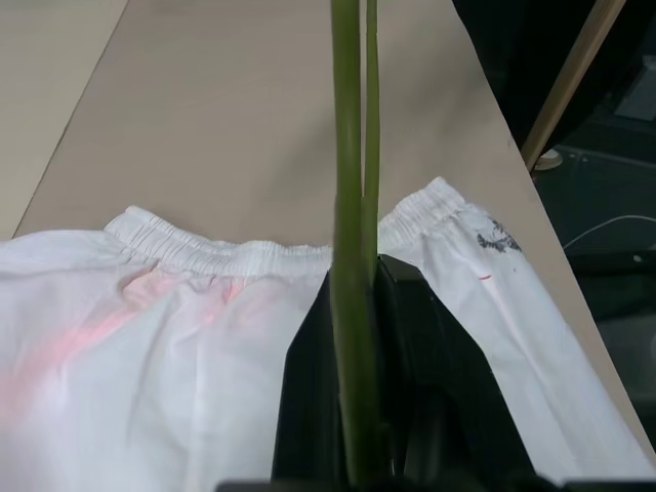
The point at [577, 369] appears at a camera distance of 8.0 in.
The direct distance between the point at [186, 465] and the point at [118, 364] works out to 2.4 in.
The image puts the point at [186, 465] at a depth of 7.4 in.
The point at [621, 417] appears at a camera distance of 7.9 in.
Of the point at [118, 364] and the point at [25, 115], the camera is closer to the point at [118, 364].
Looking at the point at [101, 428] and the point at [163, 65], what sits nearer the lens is the point at [101, 428].
